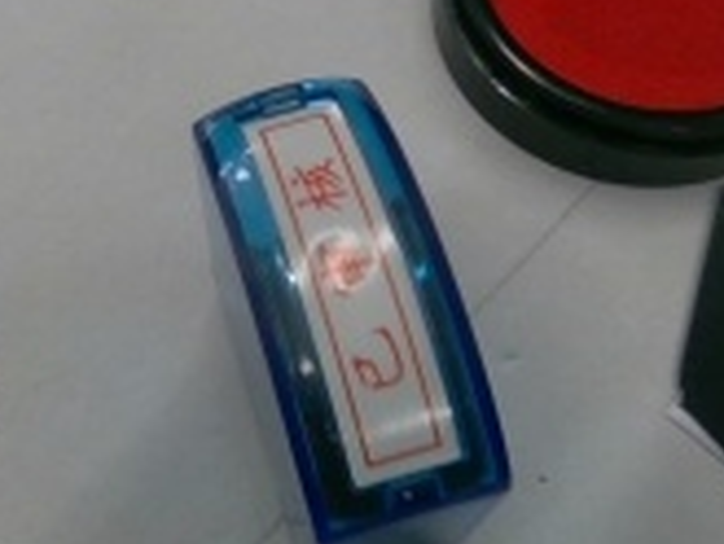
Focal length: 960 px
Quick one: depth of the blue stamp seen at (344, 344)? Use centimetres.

9

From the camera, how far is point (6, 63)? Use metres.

0.16

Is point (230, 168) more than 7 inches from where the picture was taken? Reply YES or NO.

NO

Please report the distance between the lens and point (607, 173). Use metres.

0.16

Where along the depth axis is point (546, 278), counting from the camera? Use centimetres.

15

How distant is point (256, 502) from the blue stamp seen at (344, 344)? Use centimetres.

5

